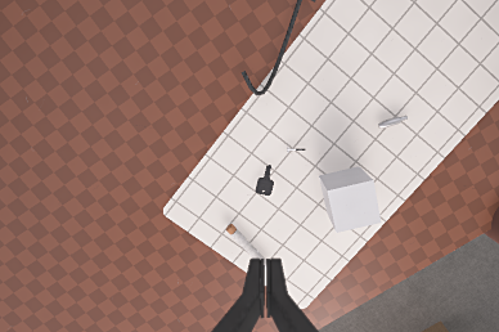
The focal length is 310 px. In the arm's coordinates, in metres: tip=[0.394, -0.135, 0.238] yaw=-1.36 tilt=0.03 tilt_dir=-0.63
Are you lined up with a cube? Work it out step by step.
Cube: at (350, 198)
Going straight down, the gripper lands at: (263, 147)
Gap right in the image ≈ 0.101 m
Gap up in the image ≈ -0.051 m
Image right, in the arm's axes = (cos(yaw), sin(yaw)) = (cos(-1.36), sin(-1.36)) = (0.209, -0.978)
Image up, in the arm's axes = (-sin(yaw), cos(yaw)) = (0.978, 0.209)
Move = gap right × image right + gap up × image up = 0.101 × (0.209, -0.978) + (-0.051) × (0.978, 0.209) = (-0.029, -0.109) m
New position = tip + move = (0.394, -0.135) + (-0.029, -0.109) = (0.365, -0.244) m
Distance to move = √((-0.029)² + (-0.109)²) = 0.113 m
Lined up (within 0.02 m)? 0.113 ≥ 0.02, so no
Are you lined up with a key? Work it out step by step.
Key: at (265, 183)
Going straight down, the gripper lands at: (263, 147)
Gap right in the image ≈ 0.002 m
Gap up in the image ≈ -0.049 m
Image right, in the arm's axes = (cos(yaw), sin(yaw)) = (cos(-1.36), sin(-1.36)) = (0.209, -0.978)
Image up, in the arm's axes = (-sin(yaw), cos(yaw)) = (0.978, 0.209)
Move = gap right × image right + gap up × image up = 0.002 × (0.209, -0.978) + (-0.049) × (0.978, 0.209) = (-0.048, -0.012) m
New position = tip + move = (0.394, -0.135) + (-0.048, -0.012) = (0.346, -0.147) m
Distance to move = √((-0.048)² + (-0.012)²) = 0.049 m
Lined up (within 0.02 m)? 0.049 ≥ 0.02, so no
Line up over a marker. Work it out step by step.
Marker: at (244, 242)
Going straight down, the gripper lands at: (263, 147)
Gap right in the image ≈ -0.028 m
Gap up in the image ≈ -0.131 m
Image right, in the arm's axes = (cos(yaw), sin(yaw)) = (cos(-1.36), sin(-1.36)) = (0.209, -0.978)
Image up, in the arm's axes = (-sin(yaw), cos(yaw)) = (0.978, 0.209)
Move = gap right × image right + gap up × image up = -0.028 × (0.209, -0.978) + (-0.131) × (0.978, 0.209) = (-0.134, 0.000) m
New position = tip + move = (0.394, -0.135) + (-0.134, 0.000) = (0.260, -0.135) m
Distance to move = √((-0.134)² + 0.000²) = 0.134 m
Lined up before the move (within 0.02 m)? 0.134 ≥ 0.02, so no
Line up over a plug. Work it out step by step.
Plug: at (391, 121)
Going straight down, the gripper lands at: (263, 147)
Gap right in the image ≈ 0.165 m
Gap up in the image ≈ 0.032 m
Image right, in the arm's axes = (cos(yaw), sin(yaw)) = (cos(-1.36), sin(-1.36)) = (0.209, -0.978)
Image up, in the arm's axes = (-sin(yaw), cos(yaw)) = (0.978, 0.209)
Move = gap right × image right + gap up × image up = 0.165 × (0.209, -0.978) + 0.032 × (0.978, 0.209) = (0.066, -0.155) m
New position = tip + move = (0.394, -0.135) + (0.066, -0.155) = (0.460, -0.290) m
Distance to move = √(0.066² + (-0.155)²) = 0.168 m
Lined up before the move (within 0.02 m)? 0.168 ≥ 0.02, so no
